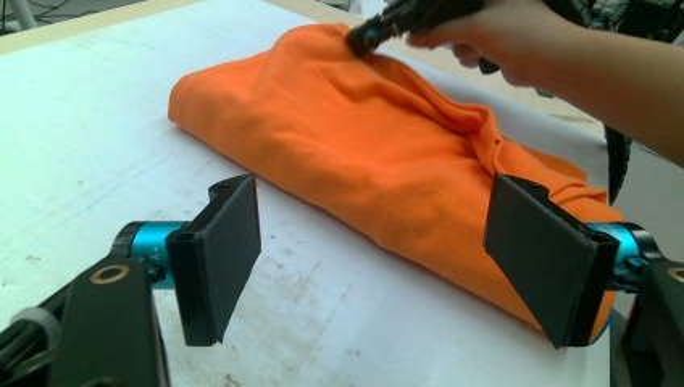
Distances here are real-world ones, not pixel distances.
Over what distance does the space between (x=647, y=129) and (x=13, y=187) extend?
0.452m

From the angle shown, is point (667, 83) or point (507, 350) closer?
point (507, 350)

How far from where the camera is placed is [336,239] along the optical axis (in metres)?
0.224

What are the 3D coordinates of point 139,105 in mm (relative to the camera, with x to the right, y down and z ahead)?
(-167, -72, 286)

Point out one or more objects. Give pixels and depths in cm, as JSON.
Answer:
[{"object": "cloth", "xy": [363, 137], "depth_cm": 26.2}]

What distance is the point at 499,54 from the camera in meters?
0.297

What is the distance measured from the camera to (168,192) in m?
0.229

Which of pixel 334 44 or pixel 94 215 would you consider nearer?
pixel 94 215

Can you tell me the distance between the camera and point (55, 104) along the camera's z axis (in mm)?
271

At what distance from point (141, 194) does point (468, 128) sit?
0.785 ft

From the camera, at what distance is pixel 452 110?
0.278m

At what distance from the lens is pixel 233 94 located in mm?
251

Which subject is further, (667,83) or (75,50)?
(75,50)

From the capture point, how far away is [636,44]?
261mm

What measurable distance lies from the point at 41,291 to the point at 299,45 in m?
0.243

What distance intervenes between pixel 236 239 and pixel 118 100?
266mm

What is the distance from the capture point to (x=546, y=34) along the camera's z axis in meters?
0.276

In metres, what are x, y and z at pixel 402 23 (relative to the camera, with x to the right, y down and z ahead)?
(0.051, -0.145, 0.297)
